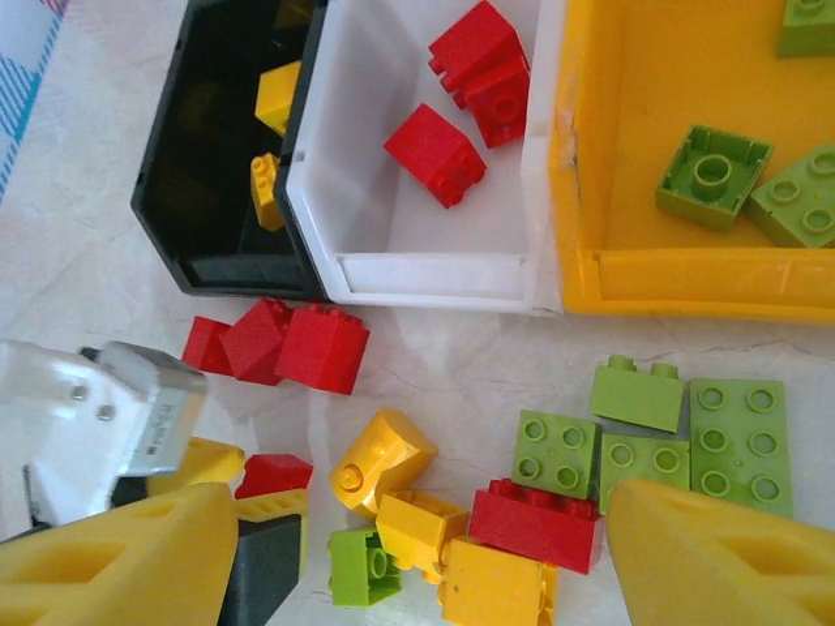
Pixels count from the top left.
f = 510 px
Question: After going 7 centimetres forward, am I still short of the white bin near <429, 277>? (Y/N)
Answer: Y

